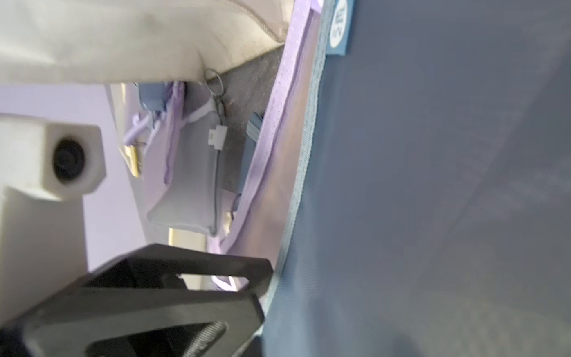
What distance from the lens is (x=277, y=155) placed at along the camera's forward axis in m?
0.214

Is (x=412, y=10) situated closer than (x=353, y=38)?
Yes

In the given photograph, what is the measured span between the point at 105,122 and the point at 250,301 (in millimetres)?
746

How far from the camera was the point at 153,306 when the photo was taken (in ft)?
0.401

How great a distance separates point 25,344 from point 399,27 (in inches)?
6.85

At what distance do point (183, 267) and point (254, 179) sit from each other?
0.095 m

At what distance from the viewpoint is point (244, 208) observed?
0.252 meters

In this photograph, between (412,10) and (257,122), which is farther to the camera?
(257,122)

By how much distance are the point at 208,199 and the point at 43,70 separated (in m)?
0.136

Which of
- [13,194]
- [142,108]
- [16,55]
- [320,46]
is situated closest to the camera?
[13,194]

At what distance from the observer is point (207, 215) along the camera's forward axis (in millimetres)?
270

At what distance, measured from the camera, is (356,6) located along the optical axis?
135mm

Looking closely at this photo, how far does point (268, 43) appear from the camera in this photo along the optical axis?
18.6 centimetres

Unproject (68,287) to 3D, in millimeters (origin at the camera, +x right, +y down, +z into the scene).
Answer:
(-88, 43, 127)

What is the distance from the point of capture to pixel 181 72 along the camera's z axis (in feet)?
0.874

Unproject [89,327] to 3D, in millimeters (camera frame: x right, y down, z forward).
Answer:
(-70, 51, 109)

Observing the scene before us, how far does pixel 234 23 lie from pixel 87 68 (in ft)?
0.392

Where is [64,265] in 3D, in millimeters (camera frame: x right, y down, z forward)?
(-90, 34, 128)

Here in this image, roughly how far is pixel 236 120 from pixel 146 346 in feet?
0.583

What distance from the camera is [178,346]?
0.460ft

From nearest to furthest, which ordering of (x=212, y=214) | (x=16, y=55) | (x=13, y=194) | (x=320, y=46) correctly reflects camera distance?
1. (x=13, y=194)
2. (x=320, y=46)
3. (x=16, y=55)
4. (x=212, y=214)

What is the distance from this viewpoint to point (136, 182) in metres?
0.683

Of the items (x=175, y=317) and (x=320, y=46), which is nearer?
(x=175, y=317)
